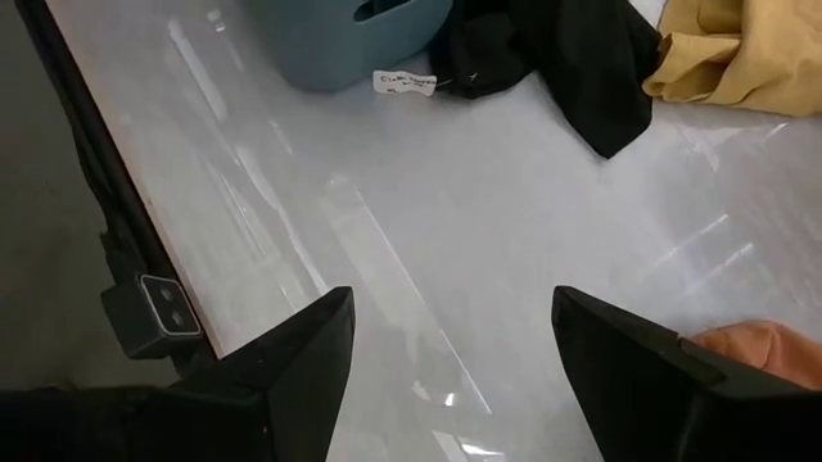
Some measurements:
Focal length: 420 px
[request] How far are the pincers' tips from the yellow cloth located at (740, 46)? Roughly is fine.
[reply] The separation between the fingertips and the yellow cloth measures 0.38 m.
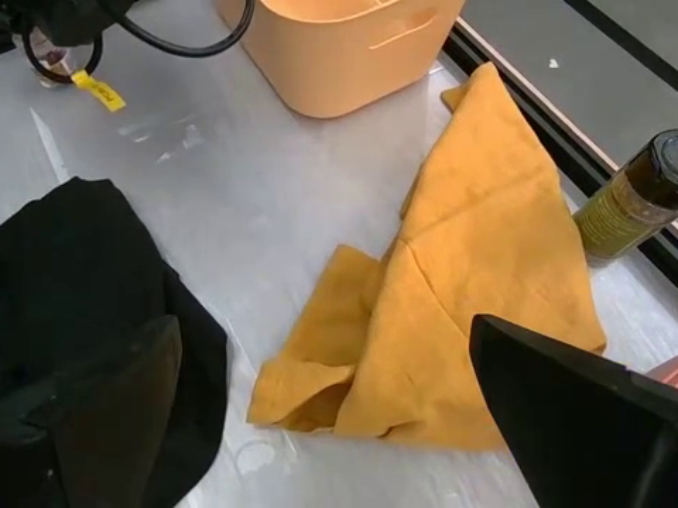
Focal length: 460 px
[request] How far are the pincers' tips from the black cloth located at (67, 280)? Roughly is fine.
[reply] The separation between the fingertips and the black cloth located at (67, 280) measures 0.26 m.
